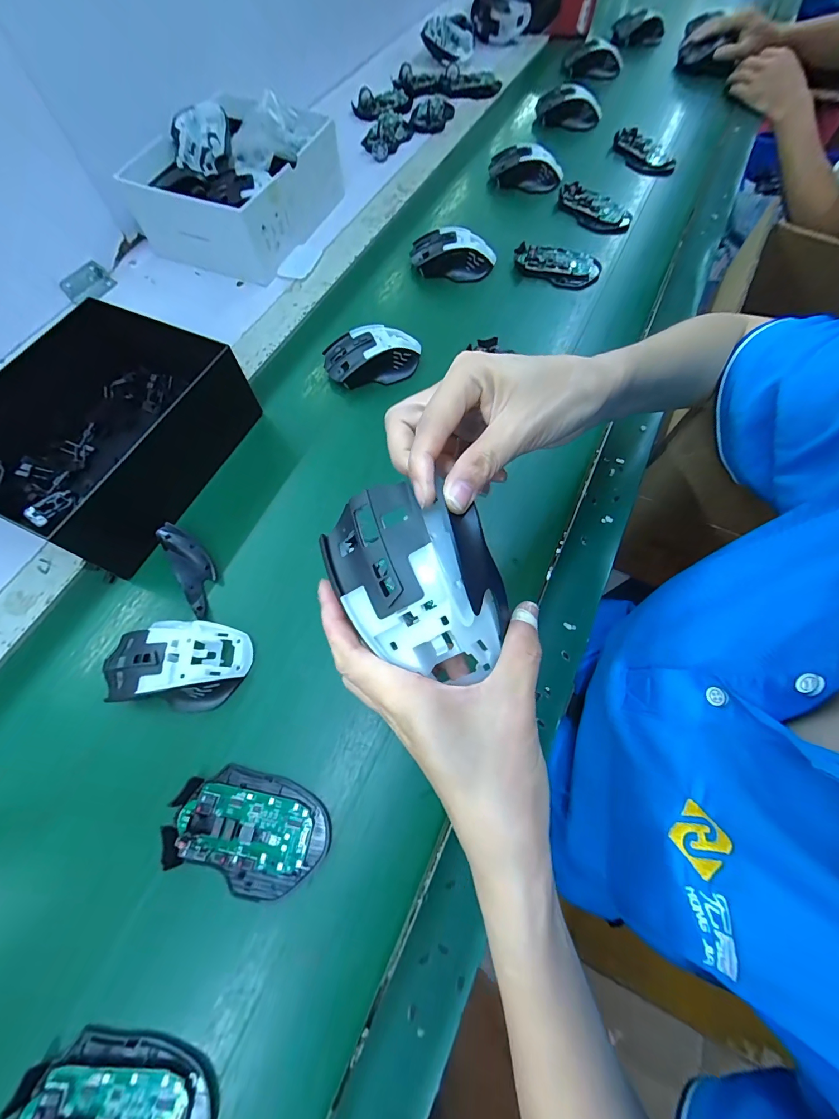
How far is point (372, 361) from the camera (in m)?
0.444
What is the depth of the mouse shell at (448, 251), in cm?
52.7
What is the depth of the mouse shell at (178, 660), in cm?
33.3
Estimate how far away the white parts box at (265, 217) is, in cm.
55.4
